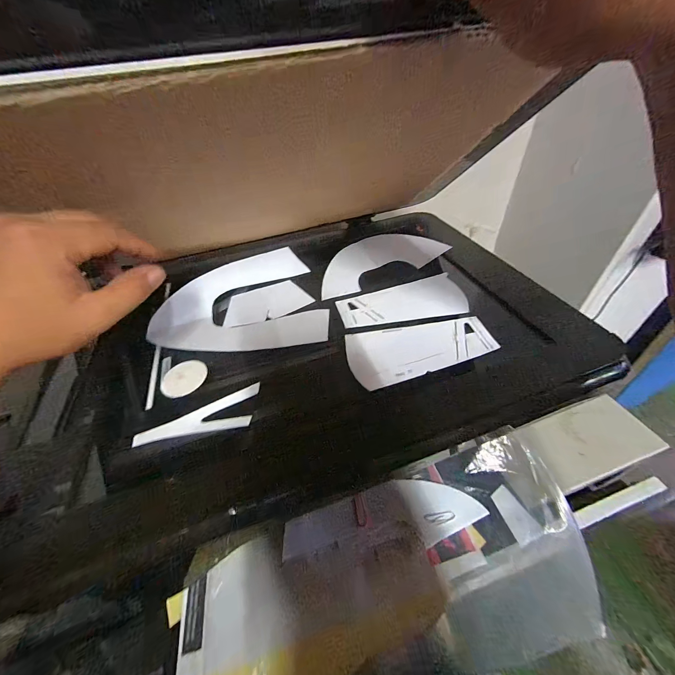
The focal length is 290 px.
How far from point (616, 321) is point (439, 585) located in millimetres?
431

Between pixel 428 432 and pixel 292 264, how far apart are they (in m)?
0.287

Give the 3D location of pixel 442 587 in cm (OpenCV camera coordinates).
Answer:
(10.0, 23.9, 27.3)

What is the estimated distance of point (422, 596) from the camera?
27.1 centimetres

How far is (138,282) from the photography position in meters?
0.195

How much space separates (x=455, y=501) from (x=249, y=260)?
40.9 cm

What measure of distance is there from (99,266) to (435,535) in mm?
385

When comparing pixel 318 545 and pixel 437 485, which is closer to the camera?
pixel 318 545

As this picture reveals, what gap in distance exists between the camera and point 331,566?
0.288m

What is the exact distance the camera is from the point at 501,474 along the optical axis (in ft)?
1.086

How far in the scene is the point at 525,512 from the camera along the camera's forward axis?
30.9cm

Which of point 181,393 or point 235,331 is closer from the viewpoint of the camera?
point 181,393

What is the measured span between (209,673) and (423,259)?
47.3 cm

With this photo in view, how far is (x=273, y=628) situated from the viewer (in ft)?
0.849

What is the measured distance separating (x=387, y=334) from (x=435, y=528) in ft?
0.681

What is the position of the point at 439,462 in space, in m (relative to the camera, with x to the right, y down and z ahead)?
(0.126, 0.155, 0.353)

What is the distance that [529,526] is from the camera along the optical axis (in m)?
0.301

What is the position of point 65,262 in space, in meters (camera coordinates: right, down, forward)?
(-0.152, -0.042, 0.159)

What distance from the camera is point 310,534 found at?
301 mm

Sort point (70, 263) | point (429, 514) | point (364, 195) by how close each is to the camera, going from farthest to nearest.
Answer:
1. point (364, 195)
2. point (429, 514)
3. point (70, 263)

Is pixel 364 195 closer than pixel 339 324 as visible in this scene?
No

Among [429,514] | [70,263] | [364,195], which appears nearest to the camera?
[70,263]

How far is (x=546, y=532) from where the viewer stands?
298mm
